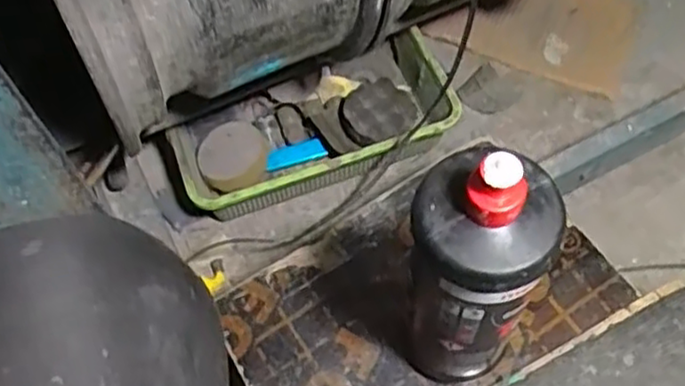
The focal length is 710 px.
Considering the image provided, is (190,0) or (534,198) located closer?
(534,198)

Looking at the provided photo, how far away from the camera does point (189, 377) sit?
0.295m

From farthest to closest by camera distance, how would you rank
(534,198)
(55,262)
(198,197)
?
(198,197) > (534,198) > (55,262)

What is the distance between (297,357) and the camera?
57.6cm

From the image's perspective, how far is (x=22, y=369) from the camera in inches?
9.80

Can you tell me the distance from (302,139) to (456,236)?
501mm

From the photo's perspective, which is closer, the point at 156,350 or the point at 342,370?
the point at 156,350

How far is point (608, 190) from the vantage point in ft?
2.706

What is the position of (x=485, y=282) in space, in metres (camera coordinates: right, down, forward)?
(0.074, 0.046, 0.367)

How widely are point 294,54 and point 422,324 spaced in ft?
0.856

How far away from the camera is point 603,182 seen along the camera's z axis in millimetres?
829

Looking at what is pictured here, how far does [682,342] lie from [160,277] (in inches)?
17.26

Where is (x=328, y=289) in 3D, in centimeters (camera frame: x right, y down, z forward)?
(-1.2, 8.3, 61.1)

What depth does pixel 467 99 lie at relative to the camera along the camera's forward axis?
89.1 centimetres

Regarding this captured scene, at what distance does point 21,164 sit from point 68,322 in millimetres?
72

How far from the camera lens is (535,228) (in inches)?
14.49

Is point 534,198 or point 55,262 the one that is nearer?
point 55,262

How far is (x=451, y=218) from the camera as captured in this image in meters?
0.374

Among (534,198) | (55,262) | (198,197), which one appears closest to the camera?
(55,262)

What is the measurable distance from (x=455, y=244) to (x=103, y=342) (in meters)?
0.182

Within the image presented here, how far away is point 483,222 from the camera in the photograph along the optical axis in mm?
360

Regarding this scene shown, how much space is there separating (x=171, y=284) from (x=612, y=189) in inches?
25.87

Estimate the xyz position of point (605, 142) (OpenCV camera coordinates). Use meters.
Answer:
(0.276, -0.053, 0.742)
